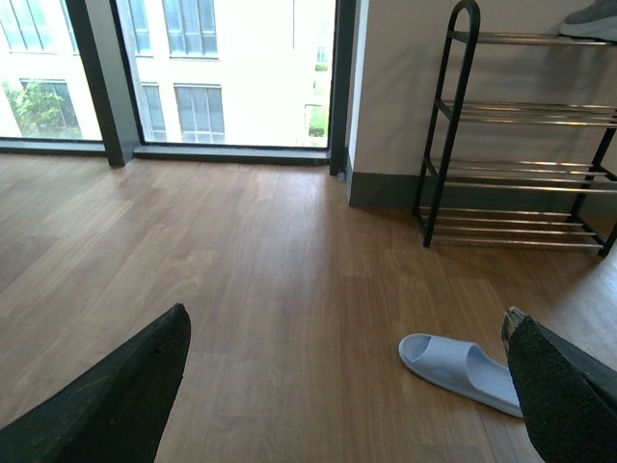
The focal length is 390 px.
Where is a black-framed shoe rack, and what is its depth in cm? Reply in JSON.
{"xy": [576, 180], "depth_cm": 116.2}
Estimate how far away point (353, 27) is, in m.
1.21
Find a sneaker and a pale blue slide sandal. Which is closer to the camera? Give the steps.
Sneaker: pixel (594, 21), depth ≈ 87.1 cm
Pale blue slide sandal: pixel (457, 366), depth ≈ 65.1 cm
Comparison: 65.1 < 87.1
Closer: pale blue slide sandal
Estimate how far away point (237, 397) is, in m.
0.66
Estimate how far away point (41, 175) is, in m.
1.42
